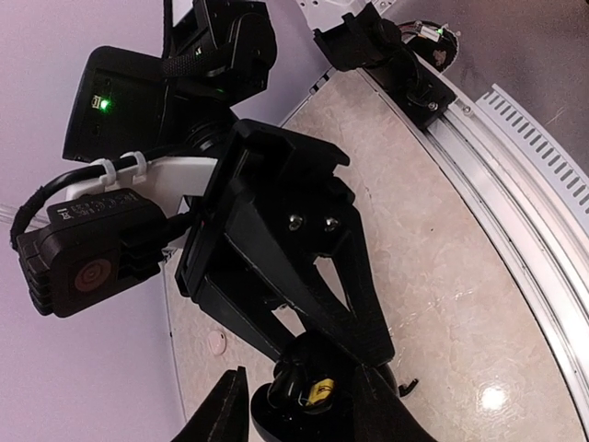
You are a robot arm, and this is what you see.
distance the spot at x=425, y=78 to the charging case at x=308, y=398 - 16.9 inches
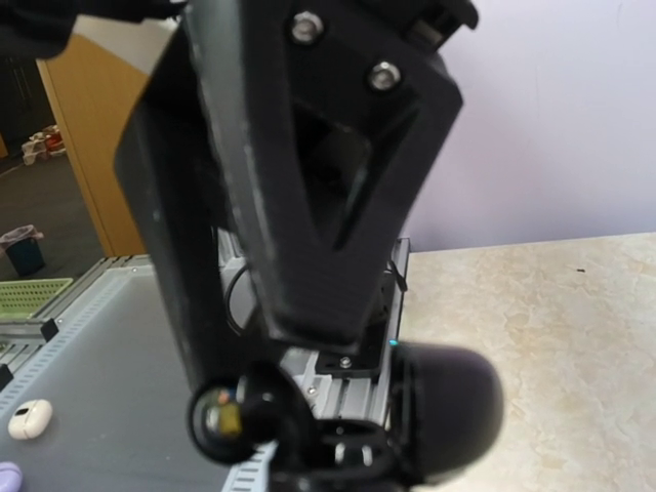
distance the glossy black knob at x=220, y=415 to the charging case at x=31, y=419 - 21.7 inches
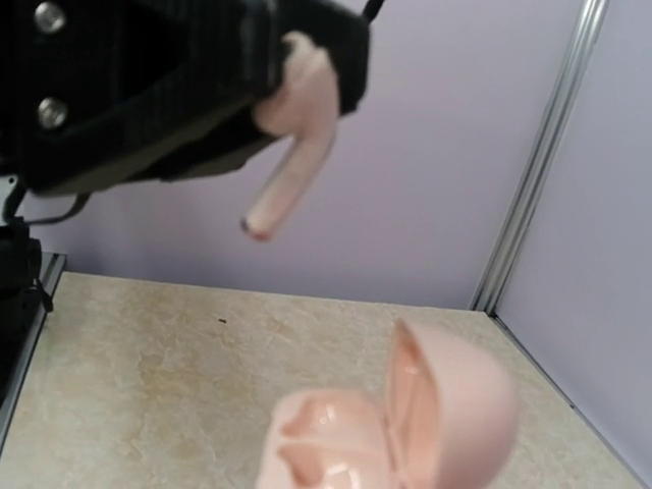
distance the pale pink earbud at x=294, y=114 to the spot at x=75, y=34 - 2.3 inches
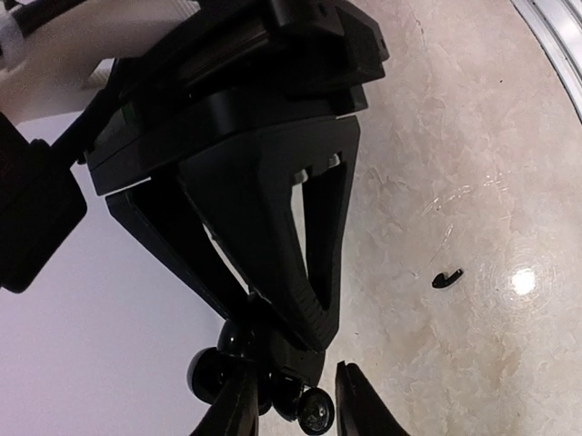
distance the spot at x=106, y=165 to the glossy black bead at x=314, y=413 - 4.0 inches
